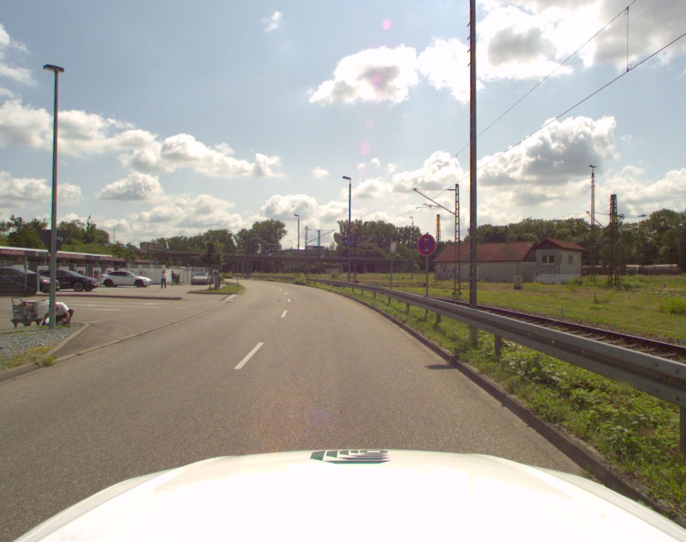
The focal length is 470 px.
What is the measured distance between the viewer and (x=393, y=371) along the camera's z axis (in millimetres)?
7286

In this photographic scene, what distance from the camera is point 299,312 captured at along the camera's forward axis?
18904 mm

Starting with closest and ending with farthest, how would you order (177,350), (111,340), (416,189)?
(177,350) < (111,340) < (416,189)

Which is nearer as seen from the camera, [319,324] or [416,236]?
[416,236]

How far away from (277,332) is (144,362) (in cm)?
432

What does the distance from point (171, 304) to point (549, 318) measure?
18003 millimetres

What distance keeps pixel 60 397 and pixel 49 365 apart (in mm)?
2716

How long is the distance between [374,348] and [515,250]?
70.8 meters

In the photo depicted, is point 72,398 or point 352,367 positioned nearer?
point 72,398

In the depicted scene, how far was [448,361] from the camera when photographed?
7.91 m

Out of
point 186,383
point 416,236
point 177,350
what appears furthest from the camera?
point 416,236

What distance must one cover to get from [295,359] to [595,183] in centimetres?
4883

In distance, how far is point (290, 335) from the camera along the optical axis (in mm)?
11995

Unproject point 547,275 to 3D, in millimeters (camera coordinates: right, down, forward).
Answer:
(27845, 540, 64389)

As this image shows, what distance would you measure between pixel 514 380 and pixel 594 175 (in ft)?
164

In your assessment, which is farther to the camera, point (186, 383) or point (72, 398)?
point (186, 383)

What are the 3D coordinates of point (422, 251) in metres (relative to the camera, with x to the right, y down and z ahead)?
(2.26, -0.56, 13.41)

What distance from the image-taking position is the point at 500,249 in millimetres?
77131

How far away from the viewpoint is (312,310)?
1959 centimetres

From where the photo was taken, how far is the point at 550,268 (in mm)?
64069

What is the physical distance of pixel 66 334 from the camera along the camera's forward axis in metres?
12.4

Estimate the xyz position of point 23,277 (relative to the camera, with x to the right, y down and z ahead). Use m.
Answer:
(-18.30, 0.35, 27.13)

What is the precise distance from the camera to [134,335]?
1241cm
